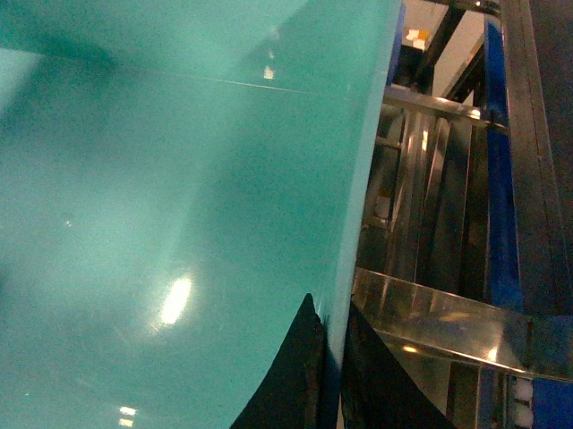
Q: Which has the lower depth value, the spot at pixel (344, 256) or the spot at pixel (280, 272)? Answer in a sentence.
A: Pretty sure it's the spot at pixel (344, 256).
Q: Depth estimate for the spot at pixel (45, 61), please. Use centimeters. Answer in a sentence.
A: Its depth is about 23.4 cm.
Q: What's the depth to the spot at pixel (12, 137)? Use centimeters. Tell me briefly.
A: About 21.7 cm.
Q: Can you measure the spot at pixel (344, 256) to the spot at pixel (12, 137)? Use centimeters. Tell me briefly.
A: About 23.1 cm.
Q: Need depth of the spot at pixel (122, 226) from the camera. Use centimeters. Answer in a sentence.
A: Its depth is about 19.5 cm.
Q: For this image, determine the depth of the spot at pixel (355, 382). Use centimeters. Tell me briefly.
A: Around 7.1 cm.
